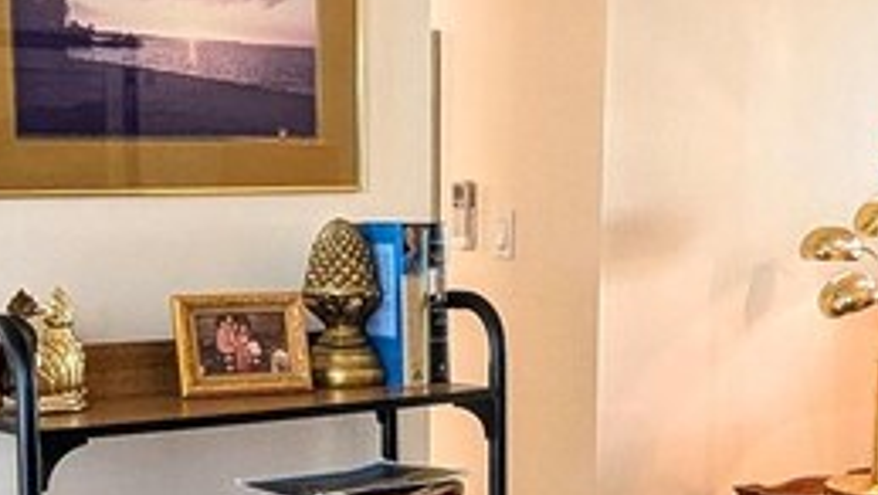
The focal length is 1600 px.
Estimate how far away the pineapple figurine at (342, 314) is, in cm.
245.5
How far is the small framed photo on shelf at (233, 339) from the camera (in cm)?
238.1
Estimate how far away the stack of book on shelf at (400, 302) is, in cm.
246.3
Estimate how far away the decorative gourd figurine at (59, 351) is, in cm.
228.3
